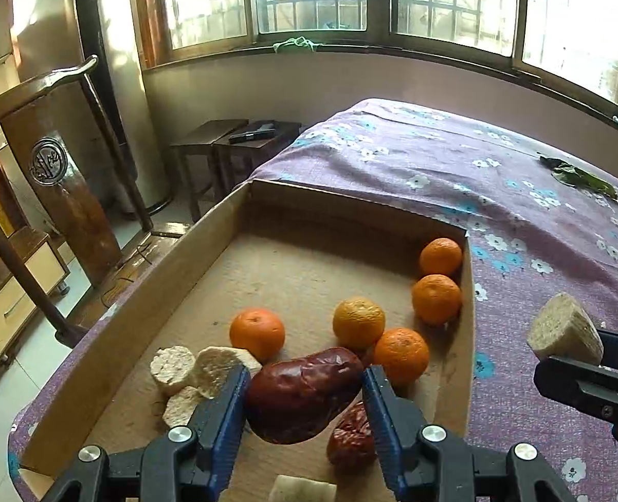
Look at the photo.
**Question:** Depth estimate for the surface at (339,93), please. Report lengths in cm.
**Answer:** 130.6

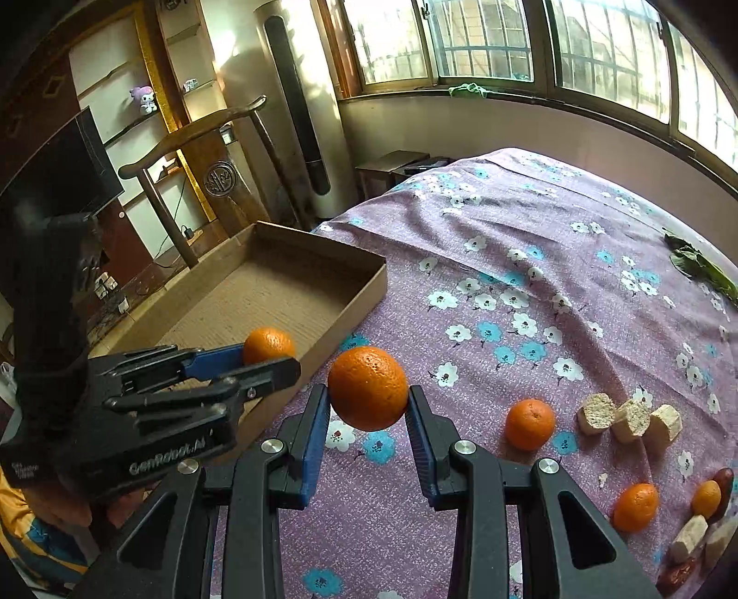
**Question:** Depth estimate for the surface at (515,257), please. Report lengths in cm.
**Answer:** 26.3

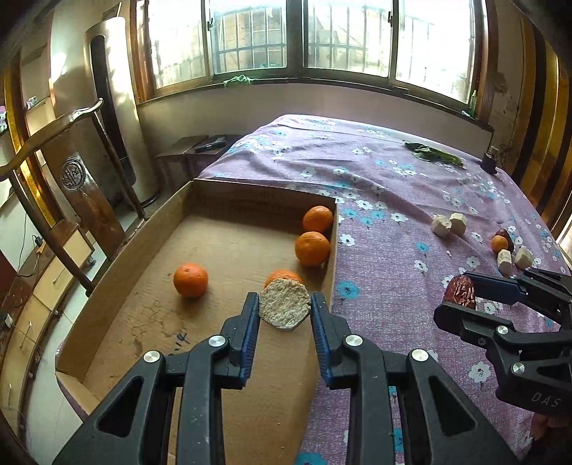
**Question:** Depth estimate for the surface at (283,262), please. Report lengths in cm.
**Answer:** 23.1

